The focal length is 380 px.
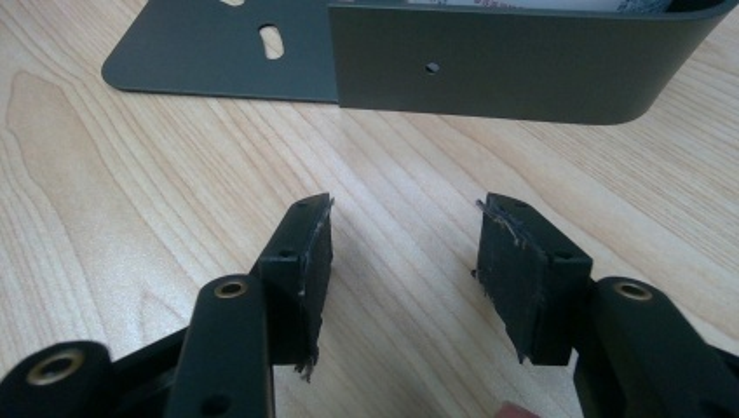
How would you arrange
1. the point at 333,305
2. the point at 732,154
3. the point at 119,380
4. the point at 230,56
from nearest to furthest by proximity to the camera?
the point at 119,380 → the point at 333,305 → the point at 732,154 → the point at 230,56

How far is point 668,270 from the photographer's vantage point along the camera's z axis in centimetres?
10.8

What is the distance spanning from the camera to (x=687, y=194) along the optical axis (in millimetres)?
121

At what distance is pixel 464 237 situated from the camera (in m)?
0.115

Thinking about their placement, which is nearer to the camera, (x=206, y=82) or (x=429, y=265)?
(x=429, y=265)

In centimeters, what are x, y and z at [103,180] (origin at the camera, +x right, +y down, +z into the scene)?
(-9.1, -1.0, 12.9)

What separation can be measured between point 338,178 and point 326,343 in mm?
53

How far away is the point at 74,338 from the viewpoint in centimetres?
10.2

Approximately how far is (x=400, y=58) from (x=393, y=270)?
6.8cm

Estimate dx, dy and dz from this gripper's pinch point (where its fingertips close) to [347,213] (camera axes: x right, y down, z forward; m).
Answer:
(-0.016, -0.005, 0.008)

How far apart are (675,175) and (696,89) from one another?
4.7 centimetres

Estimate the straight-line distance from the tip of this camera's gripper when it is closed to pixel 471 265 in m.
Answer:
0.023

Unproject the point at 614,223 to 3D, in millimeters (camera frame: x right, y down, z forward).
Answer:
(76, 5, 116)

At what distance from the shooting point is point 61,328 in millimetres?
104

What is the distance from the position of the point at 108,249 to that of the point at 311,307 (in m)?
0.083

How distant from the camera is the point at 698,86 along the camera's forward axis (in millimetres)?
146

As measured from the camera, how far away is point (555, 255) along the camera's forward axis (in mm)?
64

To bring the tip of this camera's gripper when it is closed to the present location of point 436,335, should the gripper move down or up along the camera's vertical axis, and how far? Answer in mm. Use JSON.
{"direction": "down", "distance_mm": 27}

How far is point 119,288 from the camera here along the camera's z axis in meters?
0.109

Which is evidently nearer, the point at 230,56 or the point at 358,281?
the point at 358,281

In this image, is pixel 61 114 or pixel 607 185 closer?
pixel 607 185

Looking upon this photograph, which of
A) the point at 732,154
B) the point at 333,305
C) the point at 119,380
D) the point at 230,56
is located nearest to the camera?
the point at 119,380

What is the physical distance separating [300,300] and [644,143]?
13.3 cm

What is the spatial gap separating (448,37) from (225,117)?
3.35 inches

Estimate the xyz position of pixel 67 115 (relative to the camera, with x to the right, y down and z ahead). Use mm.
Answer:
(-117, -36, 145)

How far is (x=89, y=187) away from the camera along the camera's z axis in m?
0.128

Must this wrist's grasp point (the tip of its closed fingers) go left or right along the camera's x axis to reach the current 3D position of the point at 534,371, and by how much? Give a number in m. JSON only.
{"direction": "right", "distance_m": 0.033}
